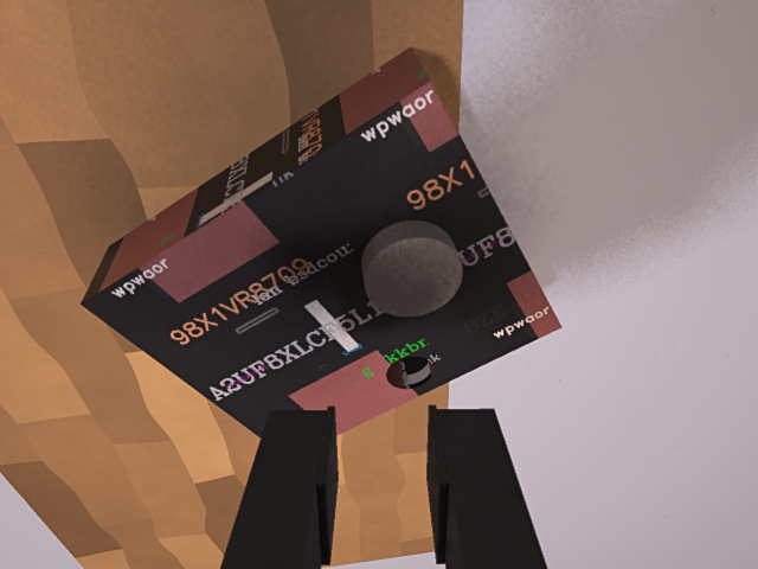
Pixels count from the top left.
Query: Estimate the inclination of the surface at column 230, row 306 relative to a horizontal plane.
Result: ~0°
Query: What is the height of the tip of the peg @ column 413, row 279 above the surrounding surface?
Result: ~1 cm
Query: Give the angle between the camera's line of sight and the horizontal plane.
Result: ~51°
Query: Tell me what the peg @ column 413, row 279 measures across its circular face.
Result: ~3 cm
